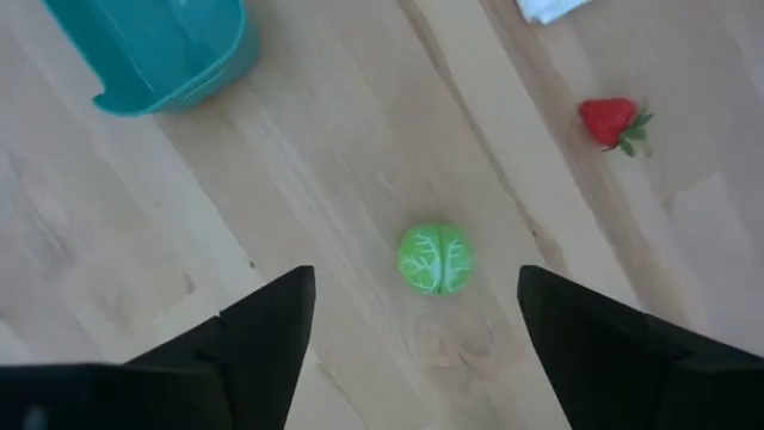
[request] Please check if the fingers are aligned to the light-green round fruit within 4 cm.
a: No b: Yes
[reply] a
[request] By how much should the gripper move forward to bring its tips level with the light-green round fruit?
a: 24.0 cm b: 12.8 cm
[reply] b
